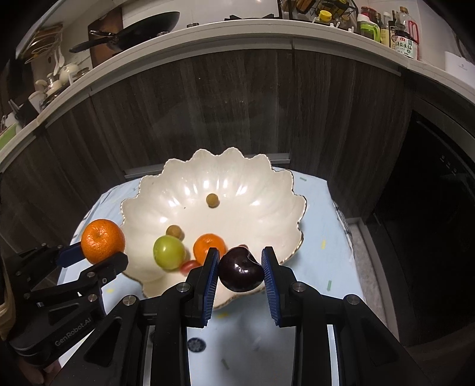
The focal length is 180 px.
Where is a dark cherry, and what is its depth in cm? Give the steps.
Position in the image: (240, 272)
Edge pixels: (225, 253), (253, 289)
Apparent size = sqrt((253 - 225)^2 + (289 - 253)^2) = 46 px
True size ≈ 2.7 cm
Depth = focal length * true size / apparent size = 180 * 2.7 / 46 = 10.6 cm
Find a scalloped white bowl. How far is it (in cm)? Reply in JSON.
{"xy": [259, 212], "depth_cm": 30.3}
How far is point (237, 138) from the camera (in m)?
0.490
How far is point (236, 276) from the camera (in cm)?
9.9
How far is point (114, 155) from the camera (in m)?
0.512
